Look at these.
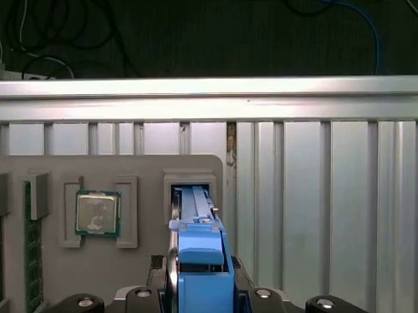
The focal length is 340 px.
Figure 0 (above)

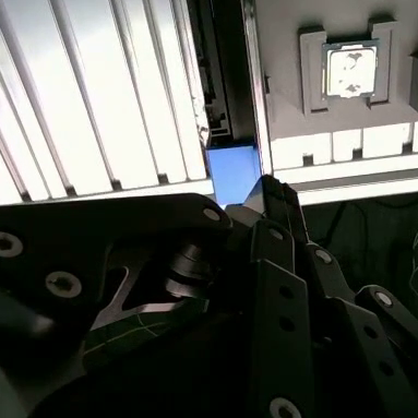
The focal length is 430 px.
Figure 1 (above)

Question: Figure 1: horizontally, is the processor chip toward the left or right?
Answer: right

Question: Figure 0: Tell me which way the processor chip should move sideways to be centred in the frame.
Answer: right

